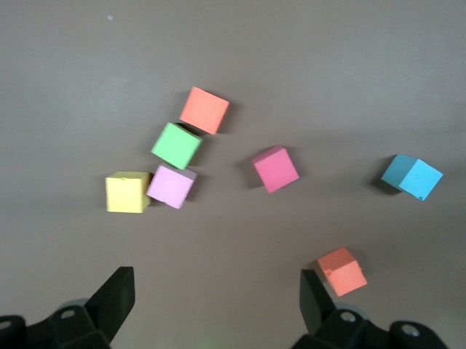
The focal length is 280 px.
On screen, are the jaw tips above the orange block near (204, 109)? No
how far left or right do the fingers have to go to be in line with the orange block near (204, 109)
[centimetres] Left: 4.0 cm
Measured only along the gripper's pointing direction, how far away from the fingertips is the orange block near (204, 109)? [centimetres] Roughly 31.6 cm
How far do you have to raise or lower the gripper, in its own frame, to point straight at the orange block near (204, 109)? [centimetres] Up: 14.8 cm
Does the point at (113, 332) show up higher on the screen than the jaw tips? No
